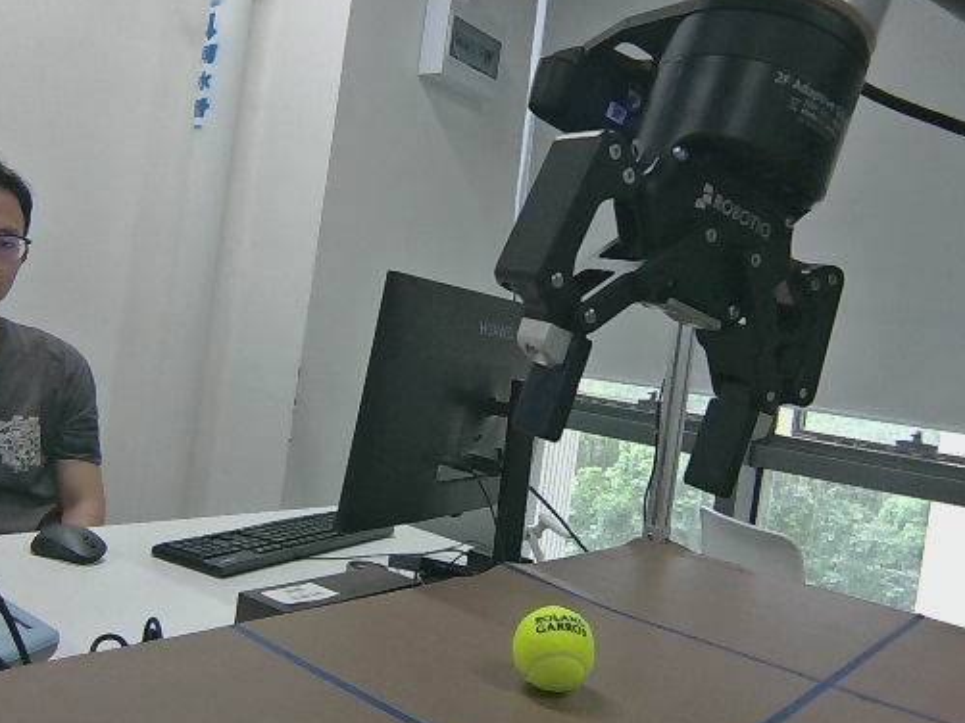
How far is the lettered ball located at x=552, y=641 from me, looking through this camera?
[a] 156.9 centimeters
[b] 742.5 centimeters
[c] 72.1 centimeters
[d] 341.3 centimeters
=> c
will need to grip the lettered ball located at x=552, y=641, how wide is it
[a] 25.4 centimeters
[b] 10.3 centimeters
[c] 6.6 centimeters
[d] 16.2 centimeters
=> c
